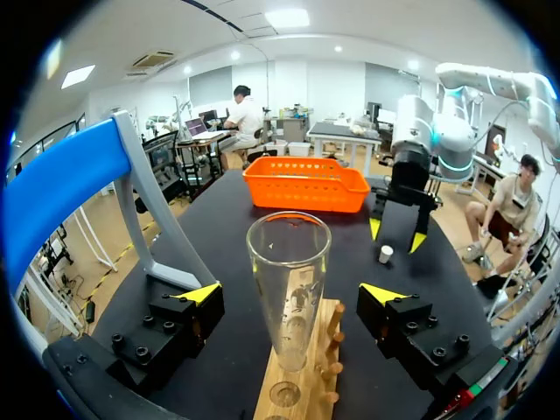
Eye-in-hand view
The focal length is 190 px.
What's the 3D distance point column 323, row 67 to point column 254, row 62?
1.91m
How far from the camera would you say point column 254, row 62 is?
3.74m
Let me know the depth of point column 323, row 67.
3.62m
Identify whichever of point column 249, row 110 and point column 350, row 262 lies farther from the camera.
point column 249, row 110
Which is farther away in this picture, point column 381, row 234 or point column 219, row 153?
point column 219, row 153
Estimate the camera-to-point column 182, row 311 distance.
0.06m
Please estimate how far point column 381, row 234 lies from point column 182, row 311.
0.39m
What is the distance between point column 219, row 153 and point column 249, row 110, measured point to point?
0.69m
